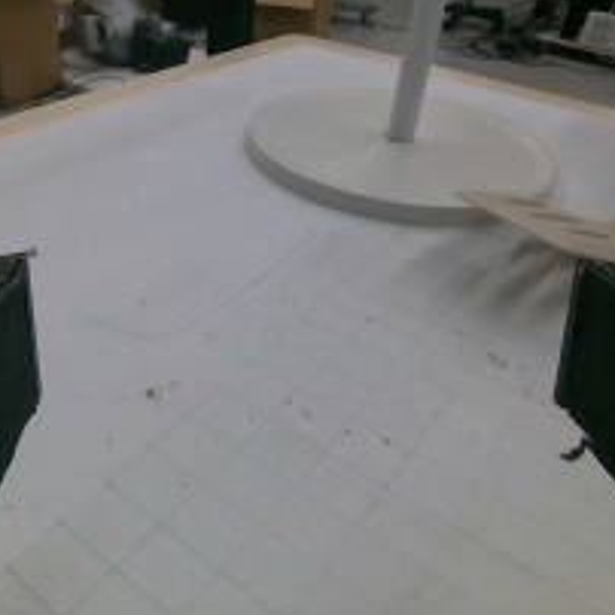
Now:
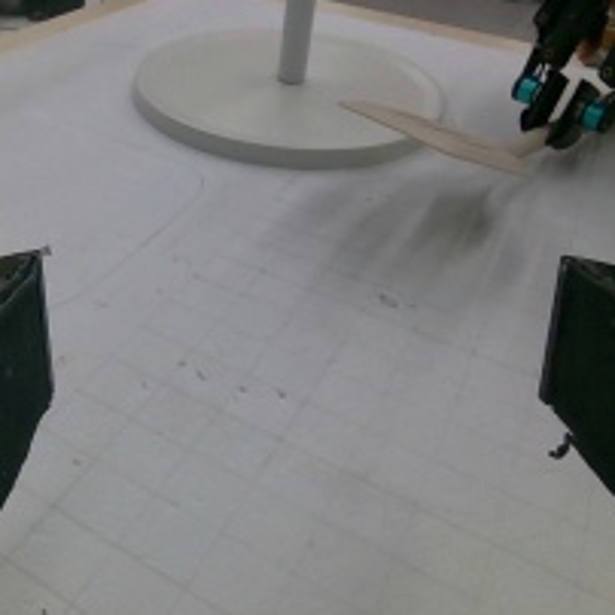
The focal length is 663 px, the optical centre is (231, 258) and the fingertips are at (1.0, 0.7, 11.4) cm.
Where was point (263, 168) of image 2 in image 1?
[371, 221]
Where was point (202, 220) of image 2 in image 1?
[310, 265]
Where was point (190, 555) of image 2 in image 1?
[293, 589]
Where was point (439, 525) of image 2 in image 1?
[552, 594]
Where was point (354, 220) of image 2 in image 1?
[463, 278]
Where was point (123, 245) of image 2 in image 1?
[233, 282]
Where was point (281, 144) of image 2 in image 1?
[389, 198]
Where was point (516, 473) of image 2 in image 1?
out of view
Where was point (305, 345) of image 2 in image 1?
[412, 396]
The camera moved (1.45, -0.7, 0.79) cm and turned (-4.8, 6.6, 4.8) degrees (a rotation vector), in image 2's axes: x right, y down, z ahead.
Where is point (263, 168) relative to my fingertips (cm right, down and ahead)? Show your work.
Same point in image 1: (371, 221)
Lens distortion: small
Without the rotation = (371, 221) rotated by (4.8, -6.6, -4.8) degrees = (288, 158)
Disparity in x = 288 − 263 = 25 px
Pixels from centre = 288 − 231 = 57 px
Depth = (focal length × move right − pixels from centre × move ahead) ÷ disparity = (663 × 1.45 − 57 × 0.79) ÷ 25 = (961.35 − 45.03) ÷ 25 = 916.32 ÷ 25 = 36.7 cm
Right of the camera = (x − centre x) × depth ÷ focal length = (263 − 231) × 36.7 ÷ 663 = 1.8 cm
Down from the camera = (y − centre y) × depth ÷ focal length = (168 − 258) × 36.7 ÷ 663 = -5.0 cm
Offset = (right, down, depth) − fingertips = (1.8, -5.0, 36.7) − (1.0, 0.7, 11.4) = (0.8, -5.7, 25.3) cm
Between the fingers? no
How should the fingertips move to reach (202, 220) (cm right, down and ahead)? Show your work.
Same point in image 1: (310, 265)
Lens distortion: small
Without the rotation = (310, 265) rotated by (4.8, -6.6, -4.8) degrees = (231, 206)
Disparity in x = 231 − 202 = 29 px
Pixels from centre = 231 − 231 = 0 px
Depth = (focal length × move right − pixels from centre × move ahead) ÷ disparity = (663 × 1.45 − 0 × 0.79) ÷ 29 = (961.35 − 0) ÷ 29 = 961.35 ÷ 29 = 33.1 cm
Right of the camera = (x − centre x) × depth ÷ focal length = (202 − 231) × 33.1 ÷ 663 = -1.4 cm
Down from the camera = (y − centre y) × depth ÷ focal length = (220 − 258) × 33.1 ÷ 663 = -1.9 cm
Offset = (right, down, depth) − fingertips = (-1.4, -1.9, 33.1) − (1.0, 0.7, 11.4) = (-2.4, -2.6, 21.7) cm
Between the fingers? no
